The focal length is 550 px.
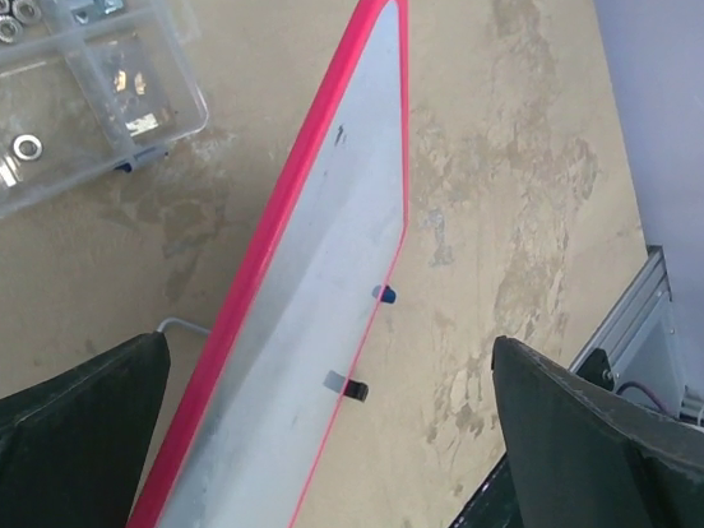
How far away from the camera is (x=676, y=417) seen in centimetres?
86.2

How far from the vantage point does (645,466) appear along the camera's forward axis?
0.234 feet

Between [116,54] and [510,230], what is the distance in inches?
15.84

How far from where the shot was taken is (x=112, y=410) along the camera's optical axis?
0.114 m

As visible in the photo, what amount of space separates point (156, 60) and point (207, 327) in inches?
6.62

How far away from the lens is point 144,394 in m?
0.131

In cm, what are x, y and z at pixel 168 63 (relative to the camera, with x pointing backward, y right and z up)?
(-31.3, -10.5, 11.6)

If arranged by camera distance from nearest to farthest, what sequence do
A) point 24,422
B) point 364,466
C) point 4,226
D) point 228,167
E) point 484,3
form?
point 24,422
point 4,226
point 228,167
point 364,466
point 484,3

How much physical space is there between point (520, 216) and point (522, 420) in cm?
47.7

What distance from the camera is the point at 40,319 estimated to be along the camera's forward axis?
30.4cm

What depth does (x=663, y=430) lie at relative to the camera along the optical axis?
8.5 cm

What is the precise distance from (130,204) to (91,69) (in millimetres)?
78

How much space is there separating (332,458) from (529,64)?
42.6 cm

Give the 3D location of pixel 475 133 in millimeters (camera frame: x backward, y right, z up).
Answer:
(-512, 116, 123)

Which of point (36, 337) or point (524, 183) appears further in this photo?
point (524, 183)

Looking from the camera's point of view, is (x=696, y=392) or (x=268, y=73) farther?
(x=696, y=392)

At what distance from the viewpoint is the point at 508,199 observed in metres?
0.554

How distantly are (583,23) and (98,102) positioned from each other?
1.763 feet

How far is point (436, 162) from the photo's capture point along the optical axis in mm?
485

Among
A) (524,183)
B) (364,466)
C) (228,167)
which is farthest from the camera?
(524,183)

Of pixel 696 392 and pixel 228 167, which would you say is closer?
pixel 228 167

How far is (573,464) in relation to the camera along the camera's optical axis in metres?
0.094

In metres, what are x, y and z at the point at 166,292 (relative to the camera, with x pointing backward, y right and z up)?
(-0.347, -0.117, -0.018)
